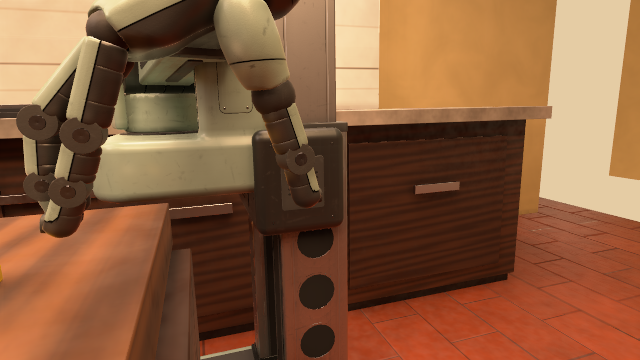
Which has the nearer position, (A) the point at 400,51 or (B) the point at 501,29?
(A) the point at 400,51

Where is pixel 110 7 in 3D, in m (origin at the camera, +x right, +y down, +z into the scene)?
(-0.084, -0.069, 0.151)

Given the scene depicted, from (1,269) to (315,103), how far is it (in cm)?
45.3

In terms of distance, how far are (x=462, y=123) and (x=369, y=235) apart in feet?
2.272

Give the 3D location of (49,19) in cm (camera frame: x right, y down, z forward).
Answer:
(-124.7, -74.0, 173.6)

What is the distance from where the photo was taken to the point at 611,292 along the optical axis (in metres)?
1.916

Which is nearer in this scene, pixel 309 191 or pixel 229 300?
pixel 309 191

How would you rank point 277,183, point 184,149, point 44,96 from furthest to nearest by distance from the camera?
point 277,183, point 184,149, point 44,96

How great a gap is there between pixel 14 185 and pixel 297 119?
1.475m

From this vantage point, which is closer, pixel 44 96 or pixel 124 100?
pixel 44 96

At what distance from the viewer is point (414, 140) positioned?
170.3 cm

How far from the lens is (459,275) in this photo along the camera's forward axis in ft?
6.365

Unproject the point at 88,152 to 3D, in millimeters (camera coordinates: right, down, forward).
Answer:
(-99, -12, 161)

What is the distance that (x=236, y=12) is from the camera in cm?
16.5

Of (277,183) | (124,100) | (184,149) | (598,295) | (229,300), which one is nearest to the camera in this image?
(184,149)

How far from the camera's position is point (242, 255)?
1.540 meters

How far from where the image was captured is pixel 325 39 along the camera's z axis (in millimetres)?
598

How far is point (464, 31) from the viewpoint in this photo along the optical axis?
2.807m

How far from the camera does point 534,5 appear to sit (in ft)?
9.725

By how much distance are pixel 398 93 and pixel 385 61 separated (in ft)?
0.805

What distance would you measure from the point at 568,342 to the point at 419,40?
2057 millimetres

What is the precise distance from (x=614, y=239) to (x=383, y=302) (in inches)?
76.85

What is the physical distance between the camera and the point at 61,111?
0.171m
